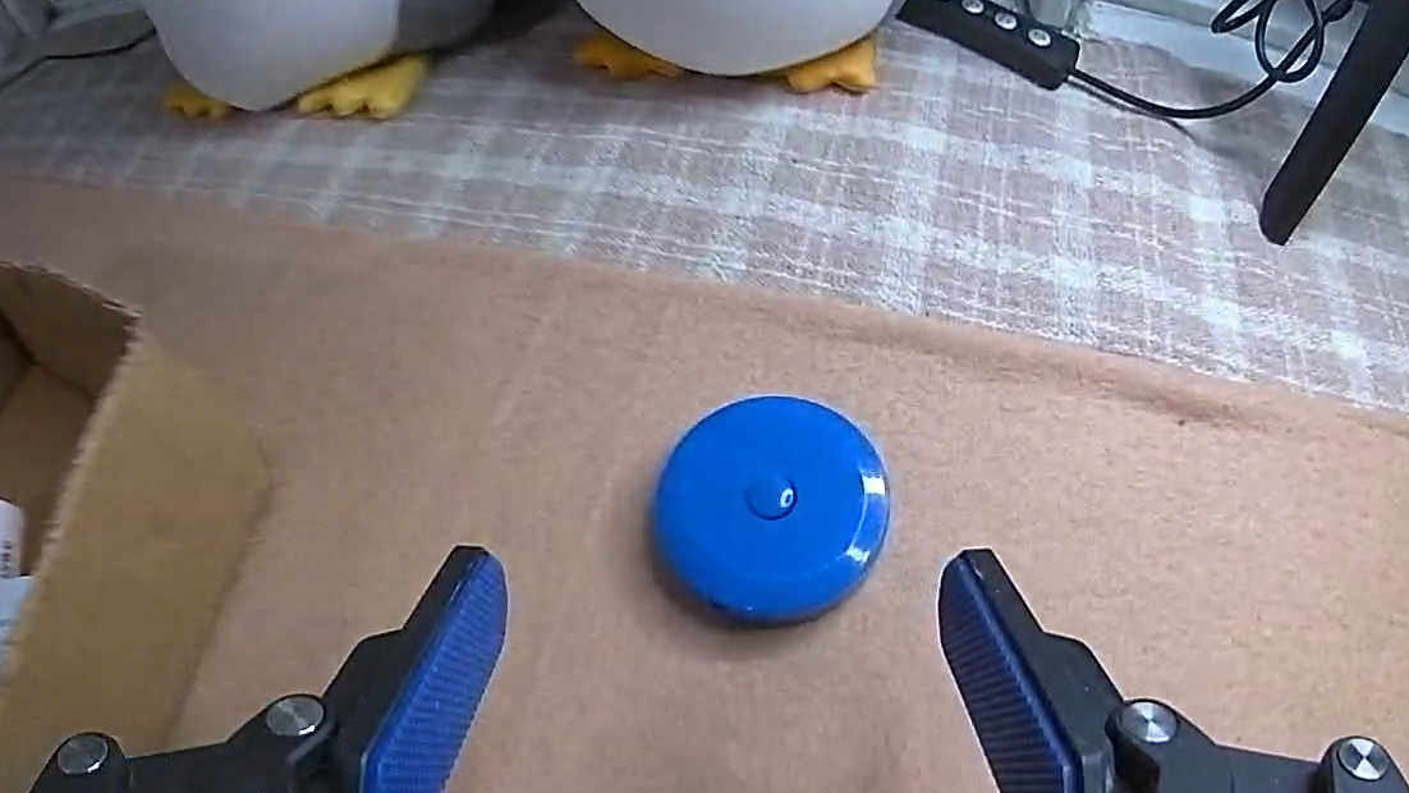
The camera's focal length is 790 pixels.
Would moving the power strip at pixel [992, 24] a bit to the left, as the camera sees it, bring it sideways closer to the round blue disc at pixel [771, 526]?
Yes.
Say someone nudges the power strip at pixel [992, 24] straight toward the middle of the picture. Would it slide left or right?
Left.
